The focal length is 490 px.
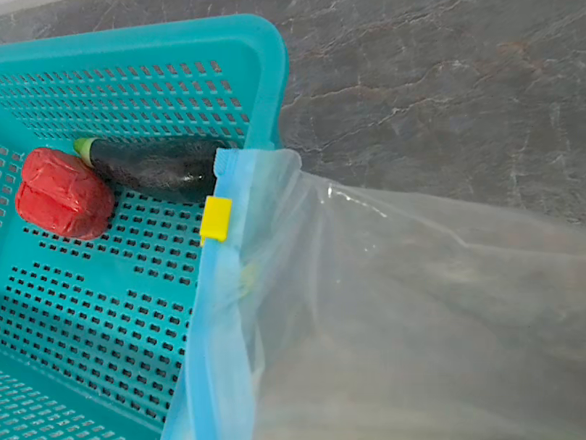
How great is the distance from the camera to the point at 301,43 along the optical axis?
1.200 feet

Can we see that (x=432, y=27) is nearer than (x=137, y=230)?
Yes

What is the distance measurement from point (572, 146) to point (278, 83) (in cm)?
15.5

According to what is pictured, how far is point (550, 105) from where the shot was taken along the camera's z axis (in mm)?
291

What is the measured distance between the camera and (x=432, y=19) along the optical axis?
0.331 metres

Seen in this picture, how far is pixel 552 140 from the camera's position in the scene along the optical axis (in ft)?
0.935

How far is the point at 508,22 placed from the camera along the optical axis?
12.31 inches

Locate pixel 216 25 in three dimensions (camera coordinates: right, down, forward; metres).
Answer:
(-0.041, -0.093, 0.255)

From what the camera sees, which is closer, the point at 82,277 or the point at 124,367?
the point at 124,367

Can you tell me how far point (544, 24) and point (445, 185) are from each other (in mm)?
96

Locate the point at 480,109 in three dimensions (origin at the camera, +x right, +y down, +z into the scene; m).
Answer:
(0.101, -0.056, 0.304)

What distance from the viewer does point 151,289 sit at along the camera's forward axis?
355 millimetres

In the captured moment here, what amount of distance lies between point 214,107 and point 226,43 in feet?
0.199

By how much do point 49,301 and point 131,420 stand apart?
0.139 metres

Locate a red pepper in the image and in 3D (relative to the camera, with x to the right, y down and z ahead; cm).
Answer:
(63, 193), at (-17.9, -2.0, 35.5)

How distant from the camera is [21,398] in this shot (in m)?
0.335

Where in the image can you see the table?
(554, 28)

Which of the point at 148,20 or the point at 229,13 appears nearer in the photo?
the point at 229,13

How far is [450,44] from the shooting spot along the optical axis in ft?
1.056

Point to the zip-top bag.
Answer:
(440, 329)
